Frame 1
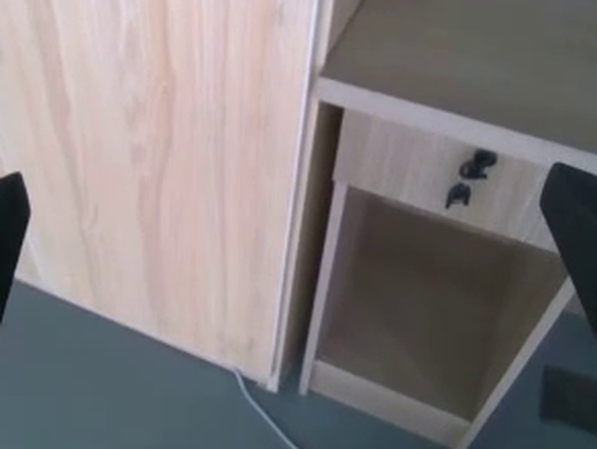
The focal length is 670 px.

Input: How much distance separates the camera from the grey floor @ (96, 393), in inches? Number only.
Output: 42.5
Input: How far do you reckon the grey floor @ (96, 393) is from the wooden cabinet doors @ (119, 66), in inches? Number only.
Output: 23.9
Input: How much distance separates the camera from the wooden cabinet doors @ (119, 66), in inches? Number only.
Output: 27.5
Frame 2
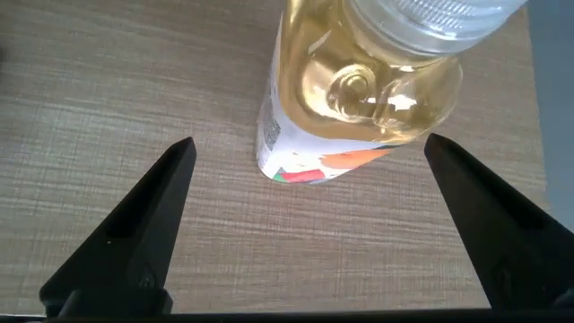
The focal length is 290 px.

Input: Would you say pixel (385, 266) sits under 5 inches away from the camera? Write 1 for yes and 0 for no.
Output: 0
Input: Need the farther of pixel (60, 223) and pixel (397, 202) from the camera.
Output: pixel (397, 202)
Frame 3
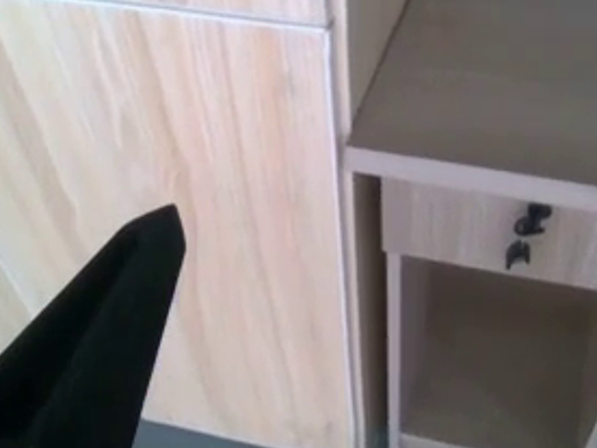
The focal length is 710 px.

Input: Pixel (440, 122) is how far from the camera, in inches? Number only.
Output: 24.1
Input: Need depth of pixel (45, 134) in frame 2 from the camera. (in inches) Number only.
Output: 7.7
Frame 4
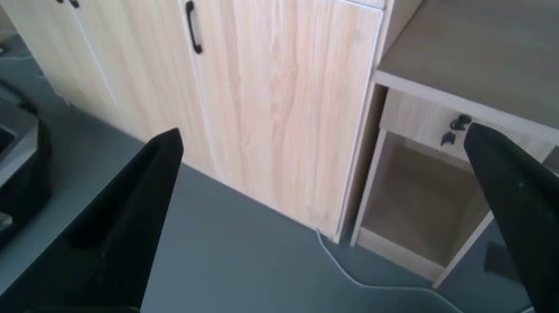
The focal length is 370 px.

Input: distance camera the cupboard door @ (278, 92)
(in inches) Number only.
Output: 31.0
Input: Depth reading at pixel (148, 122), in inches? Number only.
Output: 46.1
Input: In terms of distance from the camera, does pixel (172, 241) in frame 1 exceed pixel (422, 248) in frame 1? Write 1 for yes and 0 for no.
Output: 0
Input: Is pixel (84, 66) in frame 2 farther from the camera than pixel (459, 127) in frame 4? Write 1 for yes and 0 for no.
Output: 0
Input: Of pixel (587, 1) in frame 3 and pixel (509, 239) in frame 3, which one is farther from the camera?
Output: pixel (587, 1) in frame 3
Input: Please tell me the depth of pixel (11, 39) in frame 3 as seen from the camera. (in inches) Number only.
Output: 24.5
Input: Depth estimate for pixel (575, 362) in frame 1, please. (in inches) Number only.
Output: 46.9
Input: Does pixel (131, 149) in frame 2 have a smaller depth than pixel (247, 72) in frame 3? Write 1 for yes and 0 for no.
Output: 1
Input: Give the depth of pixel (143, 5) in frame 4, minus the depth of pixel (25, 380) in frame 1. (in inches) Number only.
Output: -10.2
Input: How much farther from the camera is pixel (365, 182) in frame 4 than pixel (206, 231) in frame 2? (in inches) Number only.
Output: 29.5
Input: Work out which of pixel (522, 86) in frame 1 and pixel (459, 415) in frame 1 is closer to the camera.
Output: pixel (522, 86) in frame 1
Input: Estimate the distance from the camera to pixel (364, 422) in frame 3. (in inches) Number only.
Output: 36.4
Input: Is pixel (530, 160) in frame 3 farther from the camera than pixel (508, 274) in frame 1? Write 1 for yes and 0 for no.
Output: 0
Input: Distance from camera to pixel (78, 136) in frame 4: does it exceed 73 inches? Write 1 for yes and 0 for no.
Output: 0
